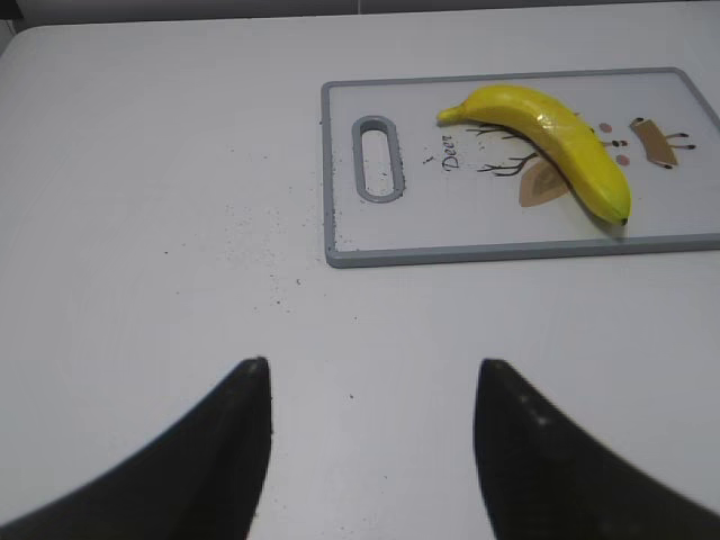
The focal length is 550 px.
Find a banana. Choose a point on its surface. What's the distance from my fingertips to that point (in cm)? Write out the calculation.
Where the fingertips would meet: pixel (372, 403), depth ≈ 12.0 cm
Banana: pixel (529, 111), depth ≈ 46.7 cm
Forward = object depth - fingertip depth = 46.7 - 12.0 = 34.7 cm
Right of the fingertips ≈ 13.8 cm
Down from the fingertips ≈ -15.3 cm
Distance = √(forward² + right² + down²) = √(34.7² + 13.8² + (-15.3)²) = 40.4 cm
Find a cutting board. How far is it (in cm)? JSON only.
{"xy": [466, 191], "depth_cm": 45.3}
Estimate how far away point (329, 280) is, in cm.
40.9
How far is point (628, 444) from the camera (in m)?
0.326
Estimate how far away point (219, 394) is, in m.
0.098
